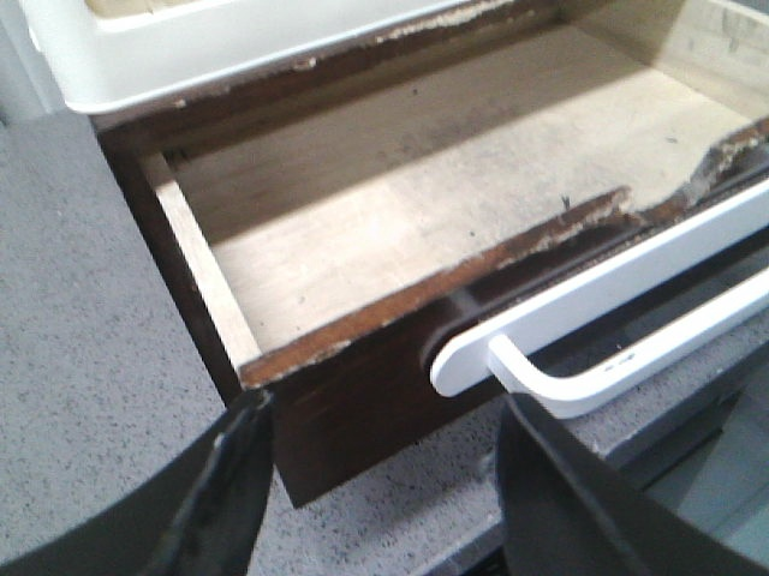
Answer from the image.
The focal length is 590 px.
> lateral offset of the drawer at (397, 216) from the gripper fingers?
right: 0.009 m
> Depth reading at the drawer at (397, 216)?
Options: 0.307 m | 0.630 m | 0.149 m
0.307 m
